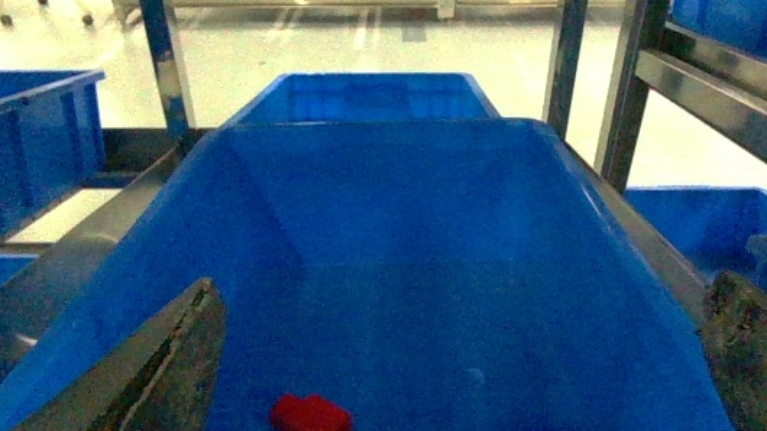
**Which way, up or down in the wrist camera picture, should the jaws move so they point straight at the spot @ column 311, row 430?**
down

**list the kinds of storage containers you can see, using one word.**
bins

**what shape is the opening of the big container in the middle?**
roughly rectangular with rounded corners

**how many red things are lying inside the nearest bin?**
there's just one red thing in it.

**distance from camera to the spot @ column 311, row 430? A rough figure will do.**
approximately 40 centimetres

